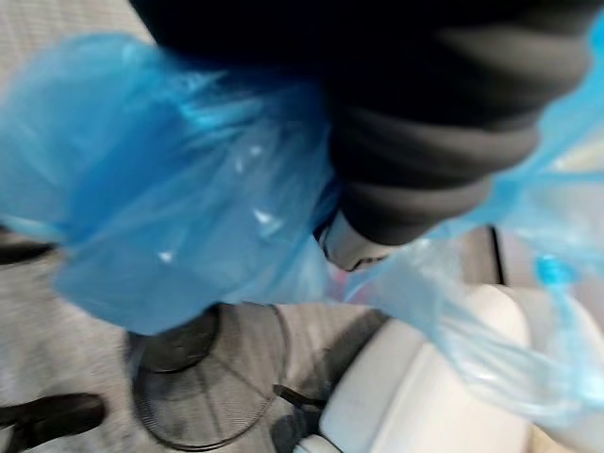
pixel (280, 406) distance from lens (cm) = 69.3
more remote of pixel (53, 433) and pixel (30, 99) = pixel (53, 433)
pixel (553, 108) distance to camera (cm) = 10.3
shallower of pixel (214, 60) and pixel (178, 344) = pixel (214, 60)
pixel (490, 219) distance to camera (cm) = 16.0
